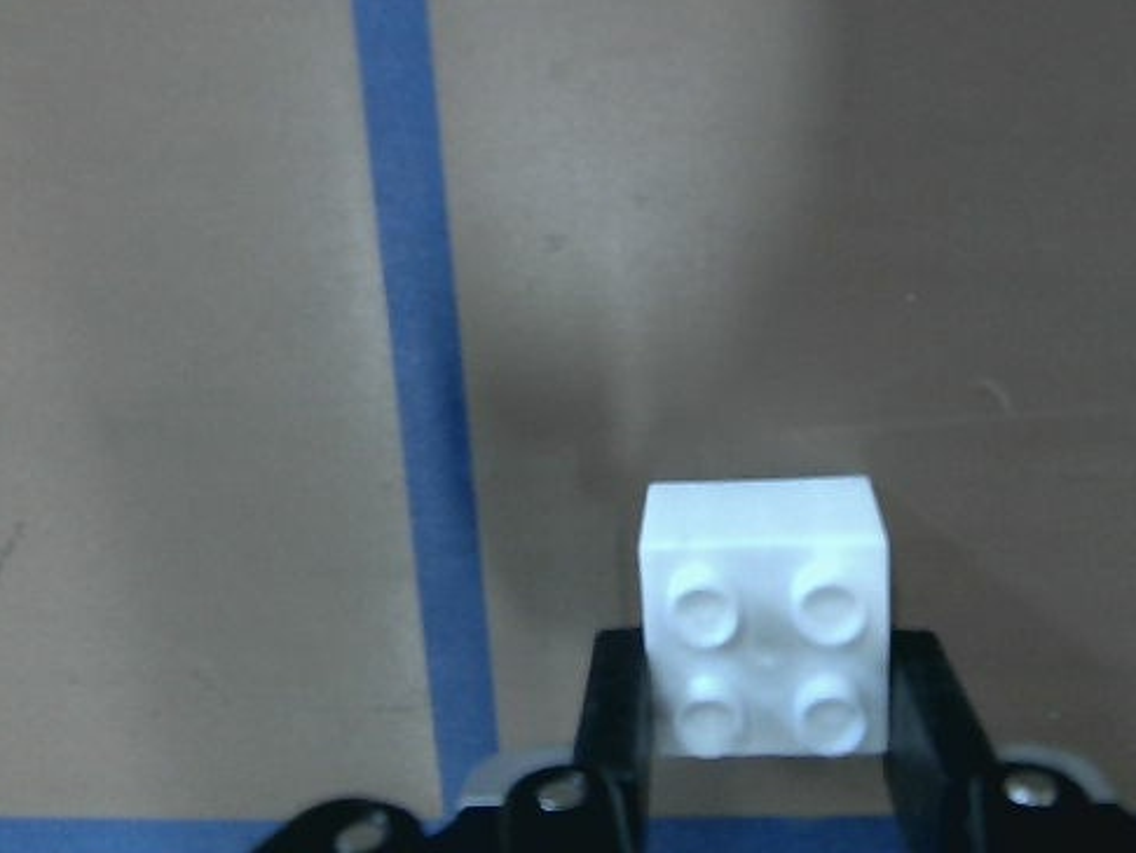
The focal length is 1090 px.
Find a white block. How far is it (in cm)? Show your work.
Pixel: (762, 572)
Opposite edges: (761, 482), (771, 754)
Apparent span = sqrt((771 - 761)**2 + (754 - 482)**2) = 272 px
True span ~ 3.6 cm
Depth = focal length * true span / apparent span = 1090 * 3.6 / 272 = 14.4 cm
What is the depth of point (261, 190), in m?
0.153
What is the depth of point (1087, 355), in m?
0.153
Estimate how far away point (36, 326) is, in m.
0.160
